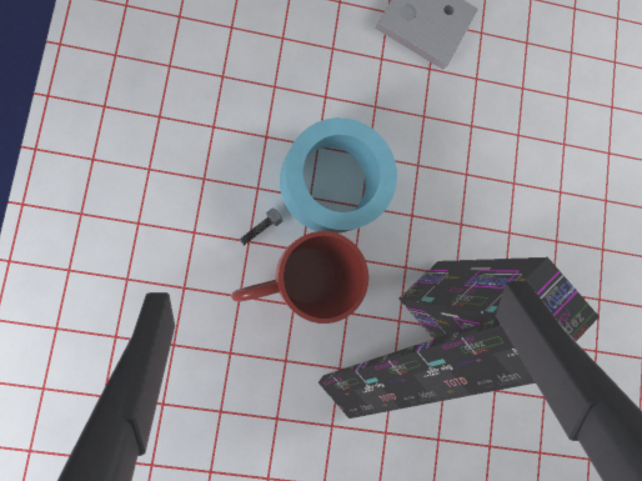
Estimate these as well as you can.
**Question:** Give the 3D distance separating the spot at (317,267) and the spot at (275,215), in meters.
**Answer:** 0.071 meters.

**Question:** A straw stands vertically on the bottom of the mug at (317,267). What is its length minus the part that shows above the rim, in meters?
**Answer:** 0.078 meters.

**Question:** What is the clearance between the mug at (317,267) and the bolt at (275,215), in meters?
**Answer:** 0.026 meters.

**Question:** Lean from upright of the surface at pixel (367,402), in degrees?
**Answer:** 33°.

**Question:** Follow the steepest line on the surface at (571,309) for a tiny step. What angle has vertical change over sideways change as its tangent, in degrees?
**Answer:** 0°.

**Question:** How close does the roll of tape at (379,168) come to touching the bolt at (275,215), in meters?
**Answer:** 0.012 meters.

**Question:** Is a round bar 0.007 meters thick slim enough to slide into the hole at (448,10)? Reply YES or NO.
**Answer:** YES.

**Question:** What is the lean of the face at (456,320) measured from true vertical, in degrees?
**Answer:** 0°.

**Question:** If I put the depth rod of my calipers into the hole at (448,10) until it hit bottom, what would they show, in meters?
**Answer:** 0.010 meters.

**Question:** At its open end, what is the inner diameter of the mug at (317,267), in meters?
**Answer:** 0.071 meters.

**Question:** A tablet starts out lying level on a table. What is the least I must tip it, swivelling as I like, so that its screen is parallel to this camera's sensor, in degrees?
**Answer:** 12°.

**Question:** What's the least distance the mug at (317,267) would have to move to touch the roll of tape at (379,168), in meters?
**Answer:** 0.008 meters.

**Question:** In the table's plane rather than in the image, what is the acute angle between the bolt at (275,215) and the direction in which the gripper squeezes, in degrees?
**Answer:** 36°.

